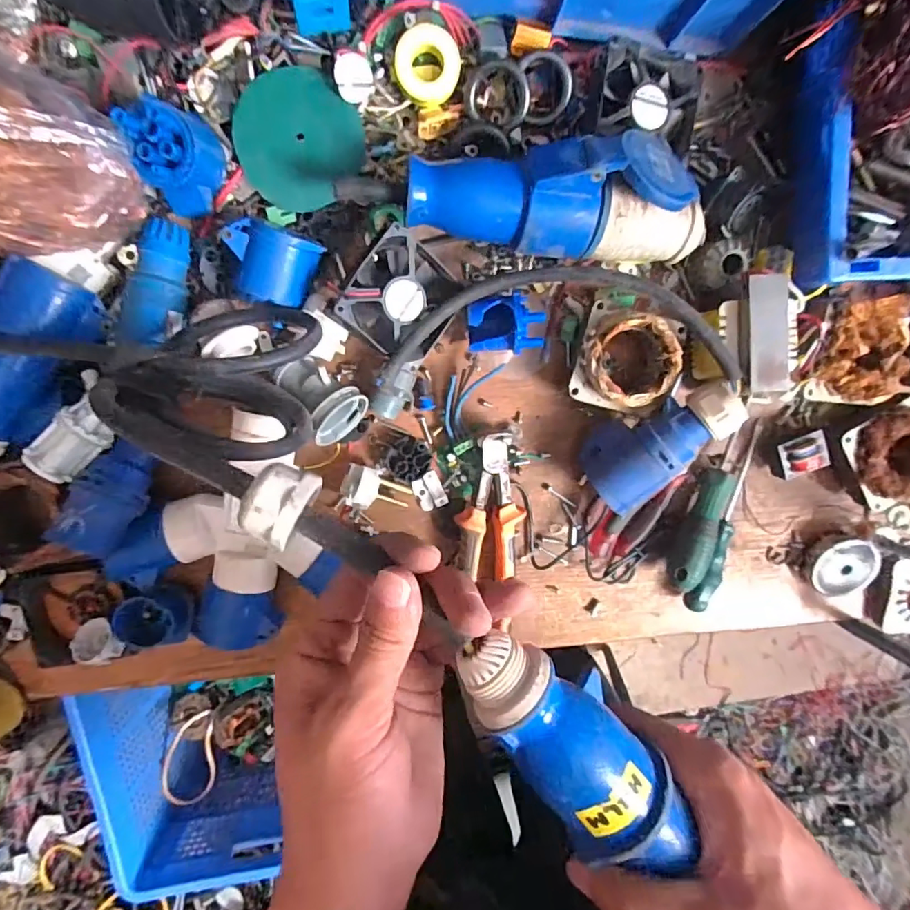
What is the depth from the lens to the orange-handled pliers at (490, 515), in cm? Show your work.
Edge pixels: (495, 433), (495, 581)
True size parallel to the image plane ≈ 12.8 cm
Size in pixels = 581 − 433 = 148 px
Focal length ≈ 530 px
Distance = focal length × true size ÷ size in pixels = 530 × 12.8 ÷ 148 = 45.8 cm
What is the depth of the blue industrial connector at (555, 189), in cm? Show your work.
Edge pixels: (407, 197), (699, 197)
True size parallel to the image plane ≈ 20.8 cm
Size in pixels = 699 − 407 = 292 px
Distance = focal length × true size ÷ size in pixels = 530 × 20.8 ÷ 292 = 37.8 cm
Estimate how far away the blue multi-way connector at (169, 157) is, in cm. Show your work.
Edge pixels: (112, 108), (210, 212)
True size parallel to the image plane ≈ 9.8 cm
Size in pixels = √((210 − 112)² + (212 − 108)²) = 143 px
Distance = focal length × true size ÷ size in pixels = 530 × 9.8 ÷ 143 = 36.3 cm
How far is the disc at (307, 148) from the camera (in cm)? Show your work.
Edge pixels: (298, 66), (298, 213)
True size parallel to the image plane ≈ 10.9 cm
Size in pixels = 213 − 66 = 147 px
Distance = focal length × true size ÷ size in pixels = 530 × 10.9 ÷ 147 = 39.3 cm
